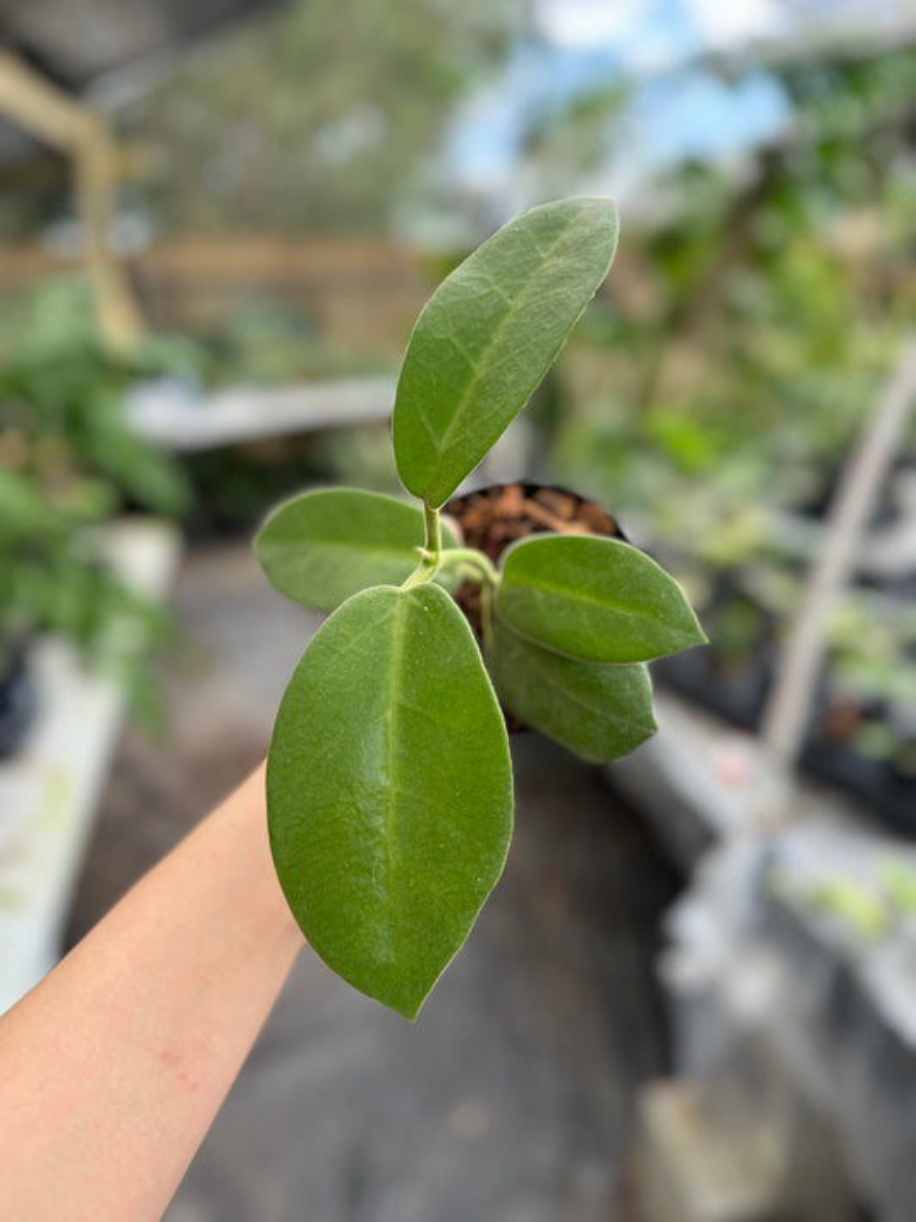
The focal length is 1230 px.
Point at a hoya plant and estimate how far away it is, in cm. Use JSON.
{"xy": [415, 647], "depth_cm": 33.9}
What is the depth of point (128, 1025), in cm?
34.8
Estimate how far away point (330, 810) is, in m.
0.329
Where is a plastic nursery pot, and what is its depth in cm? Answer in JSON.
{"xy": [518, 523], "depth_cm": 48.0}
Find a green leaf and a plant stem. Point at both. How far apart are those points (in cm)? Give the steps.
Green leaf: at (390, 789), depth ≈ 33.2 cm
Plant stem: at (427, 550), depth ≈ 36.1 cm
Gap across the image ≈ 6.7 cm
Depth gap = 36.1 − 33.2 = 2.9 cm
Straight-line distance = √(gap across the image² + depth gap²) = √(6.7² + 2.9²) = 7.3 cm
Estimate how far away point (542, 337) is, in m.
0.349
